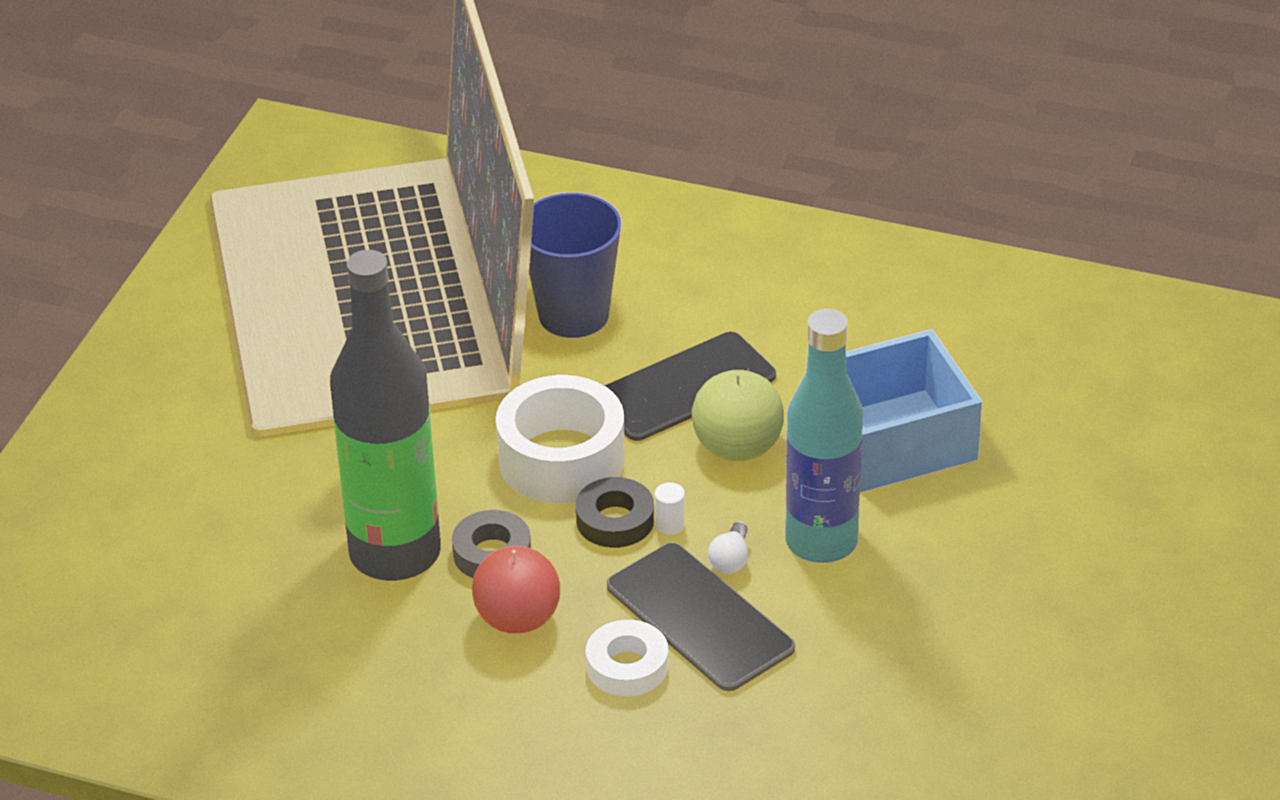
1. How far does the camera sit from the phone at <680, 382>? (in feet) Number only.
8.9
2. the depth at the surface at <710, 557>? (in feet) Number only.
8.3
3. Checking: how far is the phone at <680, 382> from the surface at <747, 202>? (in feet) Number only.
0.9
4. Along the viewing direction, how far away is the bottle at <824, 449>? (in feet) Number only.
8.1
